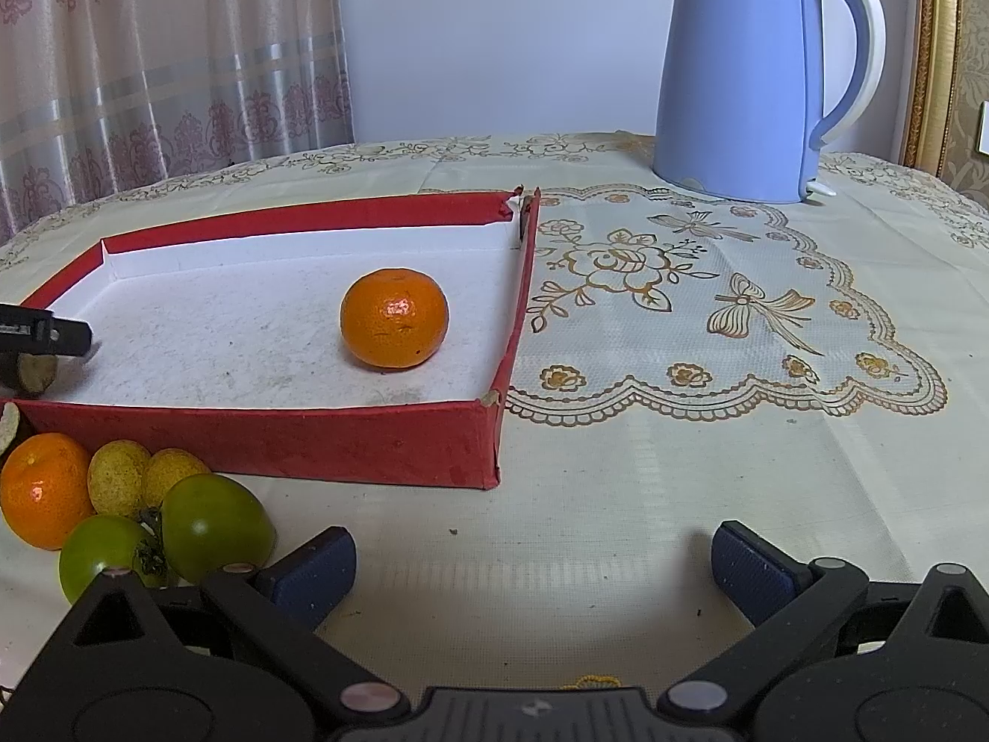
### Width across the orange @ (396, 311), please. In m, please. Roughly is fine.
0.04 metres

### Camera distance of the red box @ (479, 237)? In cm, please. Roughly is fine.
30 centimetres

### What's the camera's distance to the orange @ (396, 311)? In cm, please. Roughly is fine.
20 centimetres

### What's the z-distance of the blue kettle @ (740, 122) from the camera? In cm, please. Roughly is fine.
38 centimetres

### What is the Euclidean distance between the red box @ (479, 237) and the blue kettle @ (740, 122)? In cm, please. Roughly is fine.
25 centimetres

